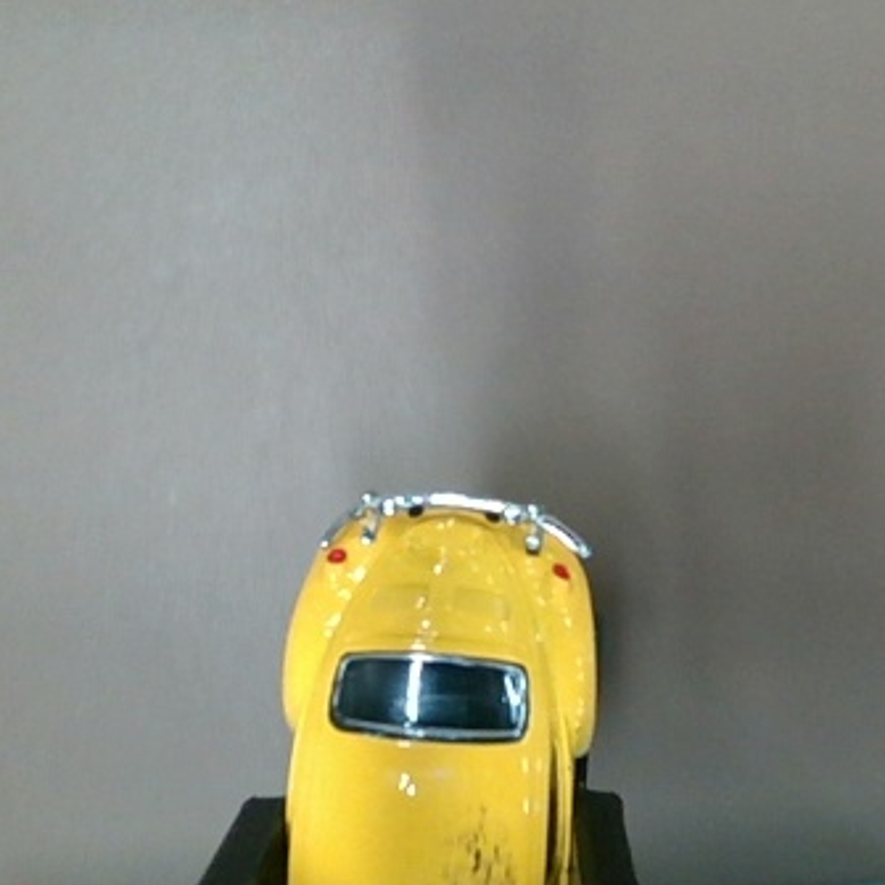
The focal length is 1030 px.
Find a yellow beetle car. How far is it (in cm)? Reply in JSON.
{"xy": [439, 656], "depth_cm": 13.8}
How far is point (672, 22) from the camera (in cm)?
27.1
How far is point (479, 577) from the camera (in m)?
0.15
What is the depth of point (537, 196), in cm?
27.8
